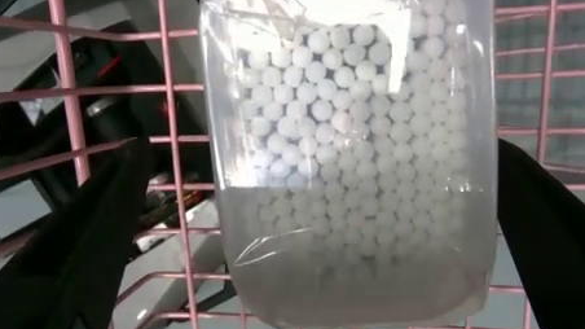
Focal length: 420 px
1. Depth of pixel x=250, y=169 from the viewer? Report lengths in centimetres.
The depth is 9.7cm.
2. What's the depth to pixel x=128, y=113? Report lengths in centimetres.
Depth: 66.0cm.
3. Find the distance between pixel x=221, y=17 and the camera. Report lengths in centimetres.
9.1cm from the camera.
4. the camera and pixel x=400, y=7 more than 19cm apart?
No.
